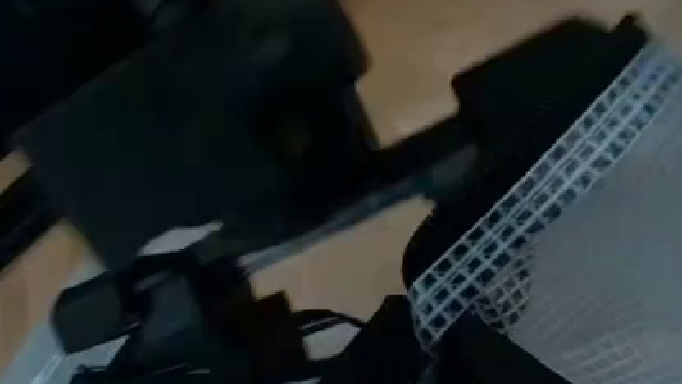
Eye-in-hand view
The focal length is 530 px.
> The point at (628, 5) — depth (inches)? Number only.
12
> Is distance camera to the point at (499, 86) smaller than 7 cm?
No.
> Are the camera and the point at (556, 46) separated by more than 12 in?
No.
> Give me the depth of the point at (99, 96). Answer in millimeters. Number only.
117
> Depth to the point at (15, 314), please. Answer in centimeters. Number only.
43
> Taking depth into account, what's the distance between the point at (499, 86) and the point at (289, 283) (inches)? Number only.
8
